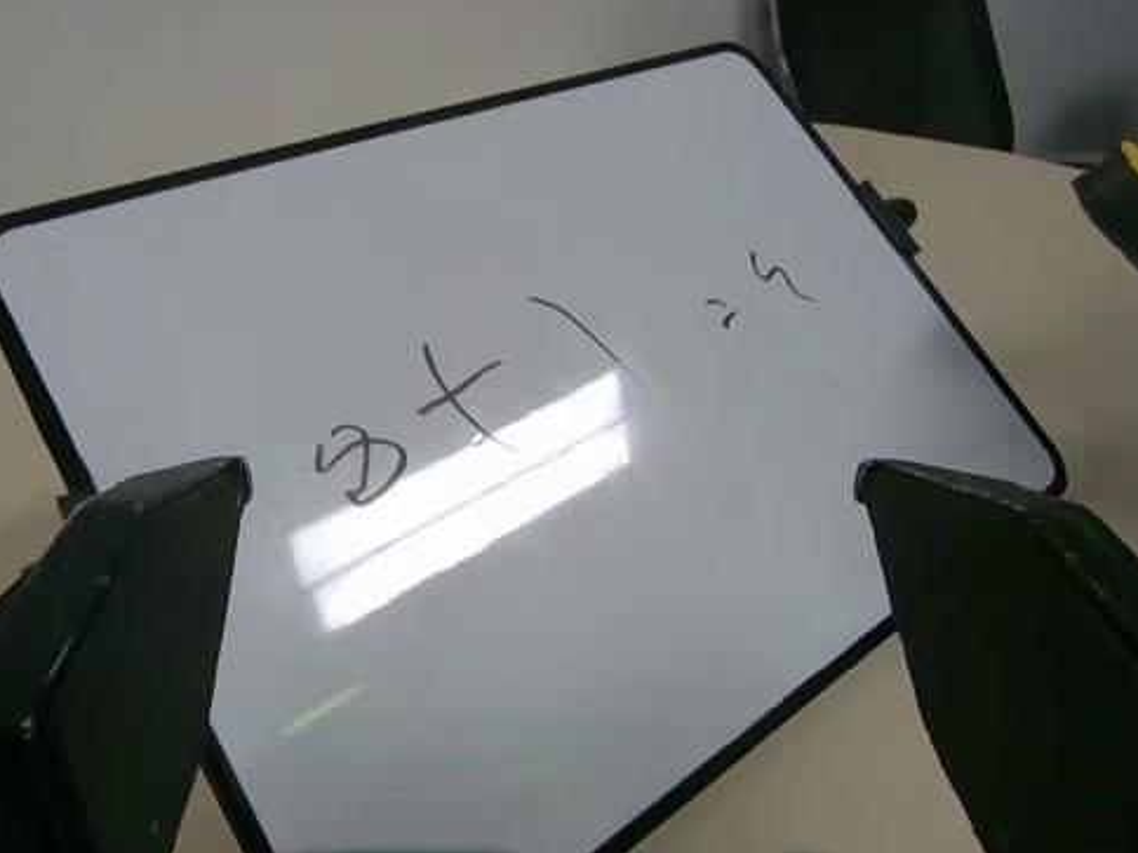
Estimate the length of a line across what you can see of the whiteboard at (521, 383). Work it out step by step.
Real span ≈ 20.4 cm
Opposite edges: (395, 122), (709, 771)
Apparent span = sqrt((709 - 395)^2 + (771 - 122)^2) = 721 px
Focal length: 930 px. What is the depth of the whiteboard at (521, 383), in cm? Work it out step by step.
Depth = focal length * real span / apparent span = 930 * 20.4 / 721 = 26.3 cm
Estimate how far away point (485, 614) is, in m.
0.225
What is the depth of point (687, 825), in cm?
22.1
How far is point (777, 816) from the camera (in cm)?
22.2
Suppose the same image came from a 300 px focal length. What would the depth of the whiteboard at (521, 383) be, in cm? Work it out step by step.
Depth = focal length * real span / apparent span = 300 * 20.4 / 721 = 8.5 cm
